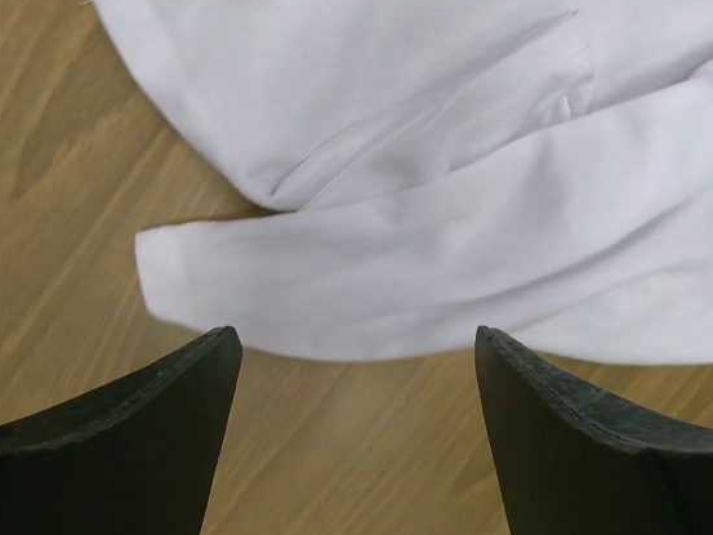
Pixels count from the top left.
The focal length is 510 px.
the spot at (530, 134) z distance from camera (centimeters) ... 19.3
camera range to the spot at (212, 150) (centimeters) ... 18.5
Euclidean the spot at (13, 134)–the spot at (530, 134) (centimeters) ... 19.1
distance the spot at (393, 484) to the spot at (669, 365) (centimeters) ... 13.6
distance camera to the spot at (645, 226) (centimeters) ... 20.3
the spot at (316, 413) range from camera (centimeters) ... 21.8
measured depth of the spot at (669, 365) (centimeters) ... 21.9
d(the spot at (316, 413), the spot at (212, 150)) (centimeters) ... 11.6
